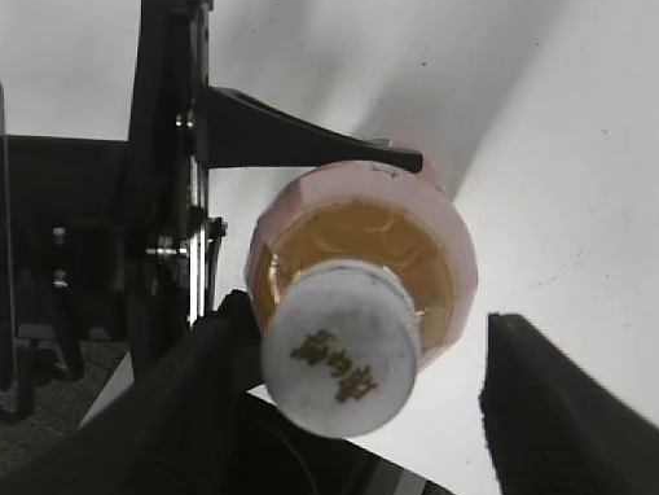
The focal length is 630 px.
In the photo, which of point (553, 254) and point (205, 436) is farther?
point (553, 254)

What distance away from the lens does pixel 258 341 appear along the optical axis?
20.2cm

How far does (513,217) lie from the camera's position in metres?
0.316

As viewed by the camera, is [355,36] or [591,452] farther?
[355,36]

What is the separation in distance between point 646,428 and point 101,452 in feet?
0.220

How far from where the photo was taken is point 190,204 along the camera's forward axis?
0.199 m

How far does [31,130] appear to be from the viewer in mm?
356

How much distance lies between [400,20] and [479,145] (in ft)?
0.239

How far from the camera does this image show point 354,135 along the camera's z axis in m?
0.323

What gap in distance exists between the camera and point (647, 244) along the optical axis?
30.4cm

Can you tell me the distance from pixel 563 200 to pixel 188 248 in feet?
0.639

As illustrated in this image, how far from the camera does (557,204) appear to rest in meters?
0.310

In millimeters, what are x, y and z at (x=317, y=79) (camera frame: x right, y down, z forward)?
(-6, -85, 322)

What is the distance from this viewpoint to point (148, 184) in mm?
183

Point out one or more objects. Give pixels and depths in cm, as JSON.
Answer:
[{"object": "cap", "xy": [338, 347], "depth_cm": 11.1}]

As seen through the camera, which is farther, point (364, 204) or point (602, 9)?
point (602, 9)

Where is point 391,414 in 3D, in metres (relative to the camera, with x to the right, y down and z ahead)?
(0.011, 0.030, 0.114)

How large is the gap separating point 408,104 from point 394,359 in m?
0.226
